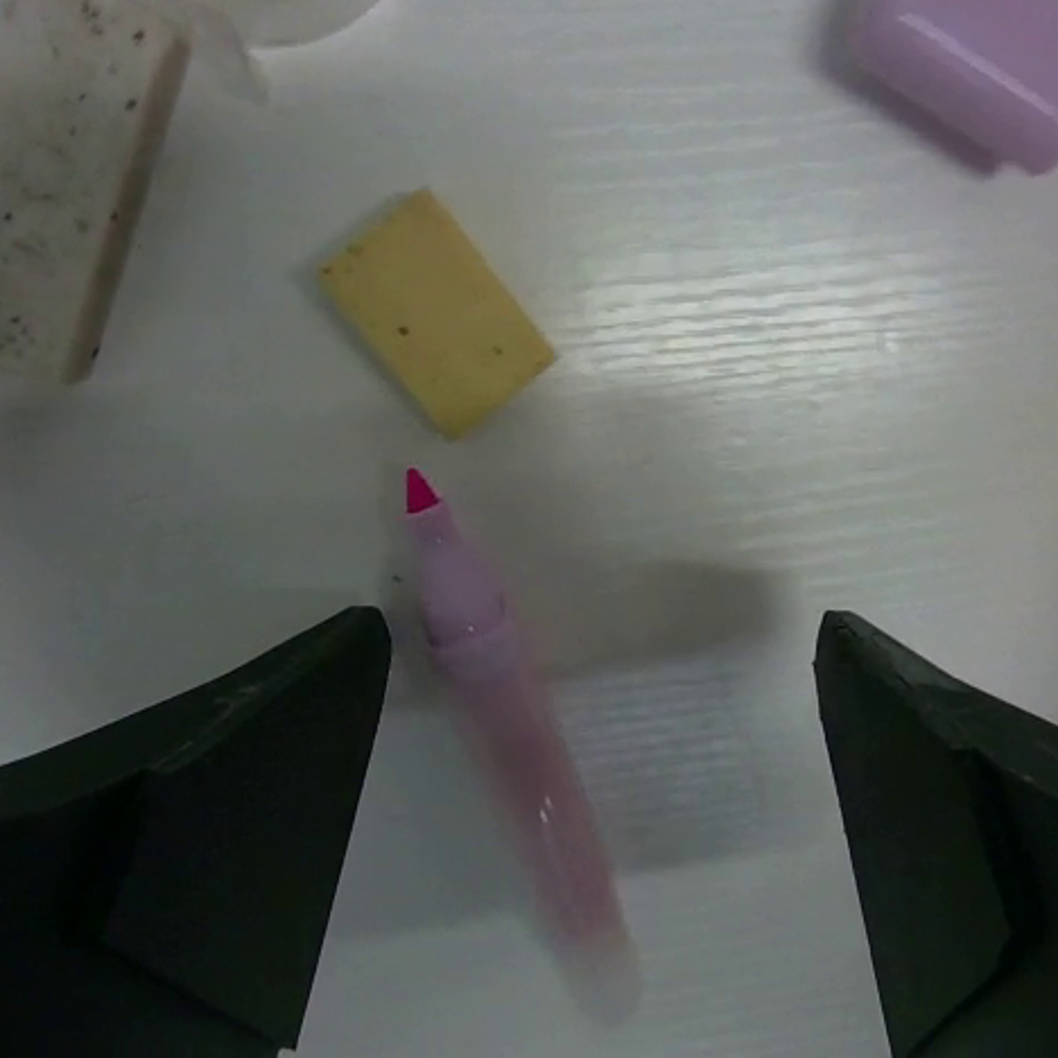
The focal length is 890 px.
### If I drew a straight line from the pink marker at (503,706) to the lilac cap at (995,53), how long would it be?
My estimate is 13.2 cm.

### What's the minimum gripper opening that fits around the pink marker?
Something like 1.7 cm.

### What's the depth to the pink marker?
15.7 cm.

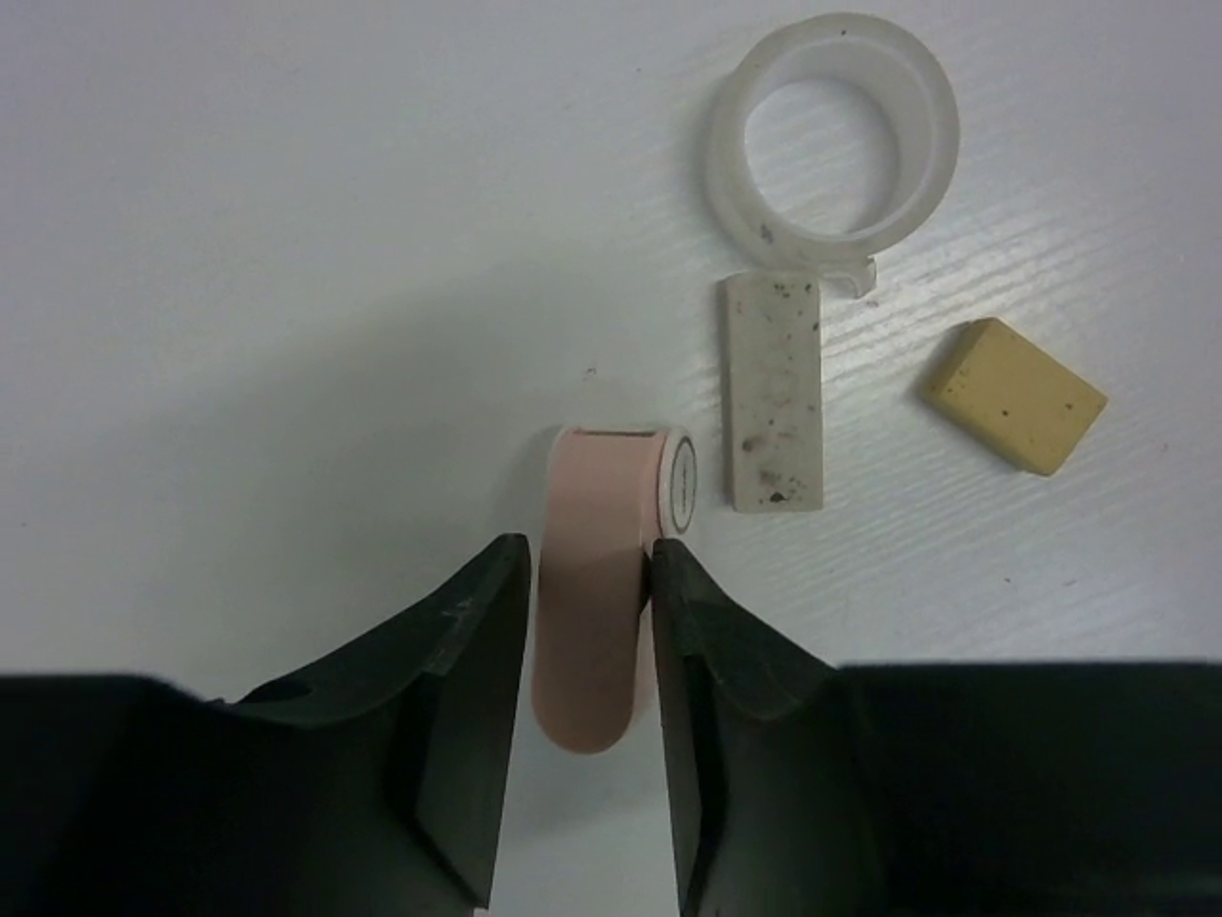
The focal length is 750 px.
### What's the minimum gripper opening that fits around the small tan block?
Something like 2.2 cm.

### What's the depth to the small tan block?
16.3 cm.

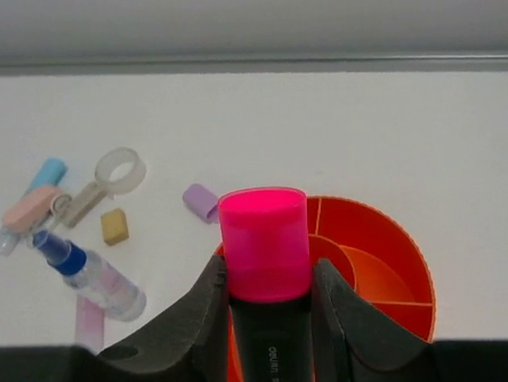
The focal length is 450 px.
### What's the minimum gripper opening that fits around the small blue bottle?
Something like 3.0 cm.

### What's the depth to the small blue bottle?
32.7 cm.

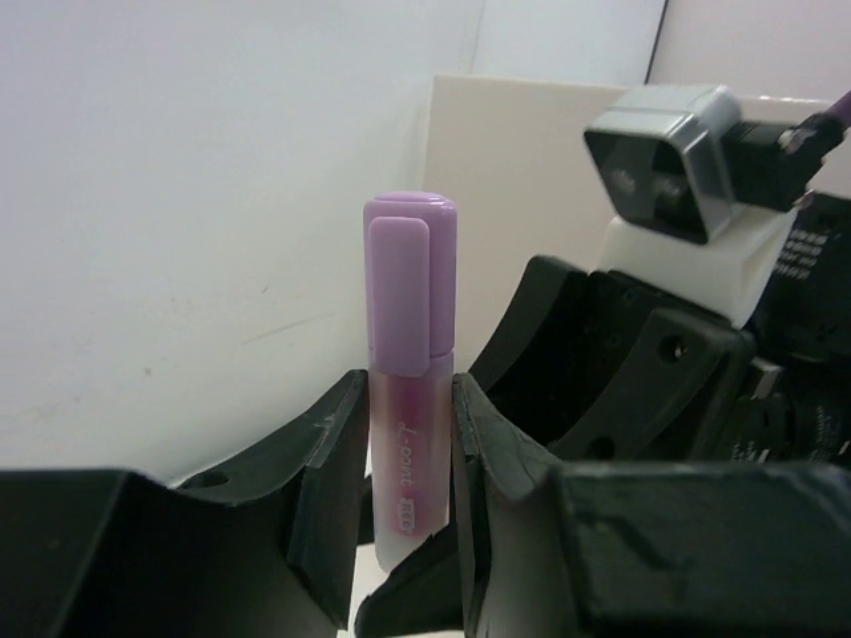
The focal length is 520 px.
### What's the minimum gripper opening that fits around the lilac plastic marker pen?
Something like 2.0 cm.

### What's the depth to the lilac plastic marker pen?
11.5 cm.

